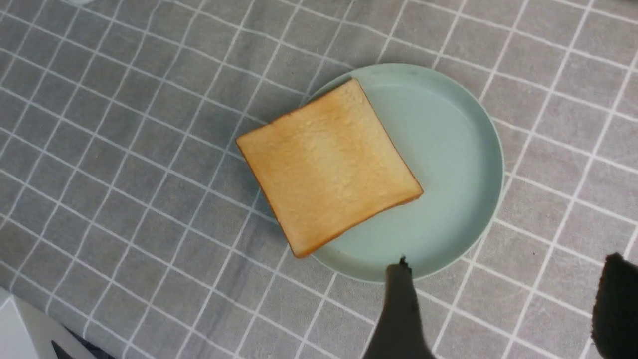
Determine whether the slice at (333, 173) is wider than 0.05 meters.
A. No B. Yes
B. Yes
